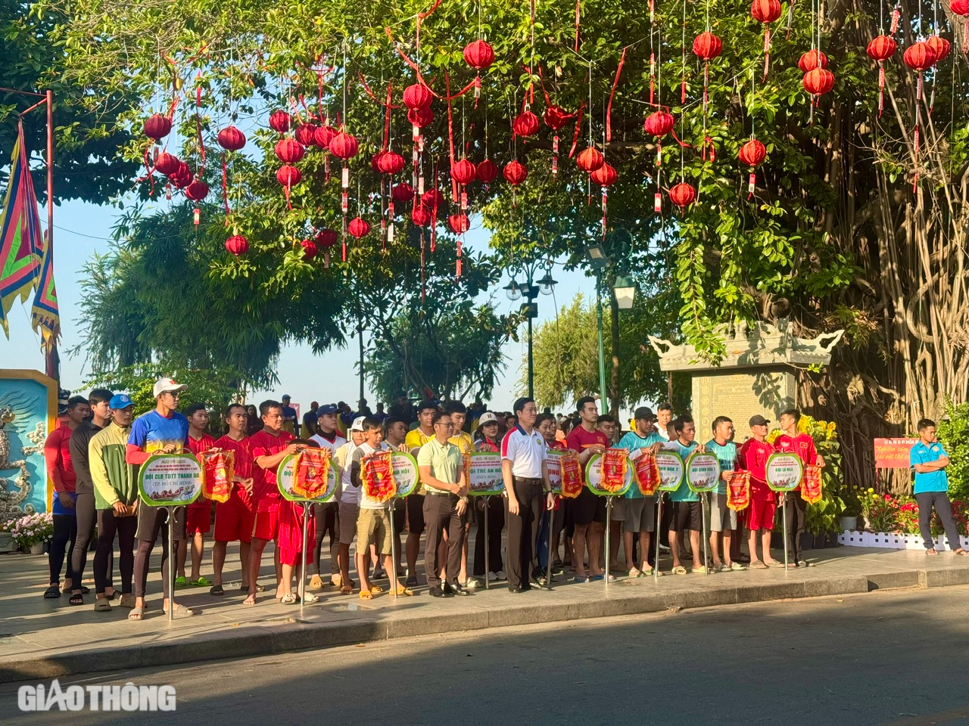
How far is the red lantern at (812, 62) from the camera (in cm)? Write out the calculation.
Opposite edges: (798, 61), (827, 61)
Physical size: about 31.7 cm
Size in pixels = 827 - 798 = 29 px
Focal length: about 1150 px
Depth = focal length * physical size / size in pixels = 1150 * 31.7 / 29 = 1257.1 cm
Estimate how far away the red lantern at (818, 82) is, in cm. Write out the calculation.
Opposite edges: (802, 81), (834, 81)
Physical size: about 34.2 cm
Size in pixels = 834 - 802 = 32 px
Depth = focal length * physical size / size in pixels = 1150 * 34.2 / 32 = 1229.1 cm
